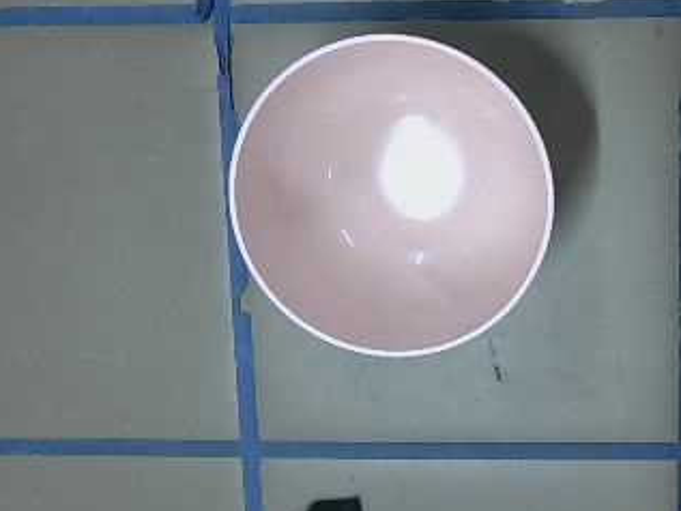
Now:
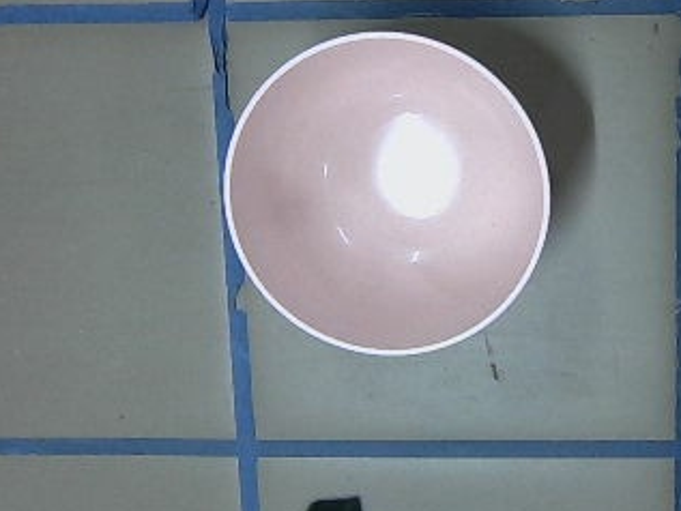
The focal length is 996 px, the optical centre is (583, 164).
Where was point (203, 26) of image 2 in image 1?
[207, 29]
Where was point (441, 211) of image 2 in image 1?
[444, 213]
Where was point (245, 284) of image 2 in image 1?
[250, 285]
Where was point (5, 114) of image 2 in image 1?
[10, 116]
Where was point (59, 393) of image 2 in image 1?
[63, 394]
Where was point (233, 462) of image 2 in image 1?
[236, 463]
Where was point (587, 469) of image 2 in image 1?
[590, 470]
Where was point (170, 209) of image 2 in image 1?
[175, 210]
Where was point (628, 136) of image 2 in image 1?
[631, 138]
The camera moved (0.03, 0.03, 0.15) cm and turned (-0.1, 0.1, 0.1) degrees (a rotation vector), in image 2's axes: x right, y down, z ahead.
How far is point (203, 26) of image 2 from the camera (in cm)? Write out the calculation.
In image 1: (207, 29)
Lens distortion: small
Corrected for the turn = (207, 29) rotated by (0.1, -0.1, -0.1) degrees = (205, 28)
Shift in x = 205 - 203 = 2 px, too small to triangulate
Estimated depth ~ 51.2 cm
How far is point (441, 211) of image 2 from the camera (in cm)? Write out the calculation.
In image 1: (444, 213)
Lens distortion: small
Corrected for the turn = (444, 213) rotated by (0.1, -0.1, -0.1) degrees = (442, 212)
Shift in x = 442 - 441 = 1 px, too small to triangulate
Estimated depth ~ 51.4 cm
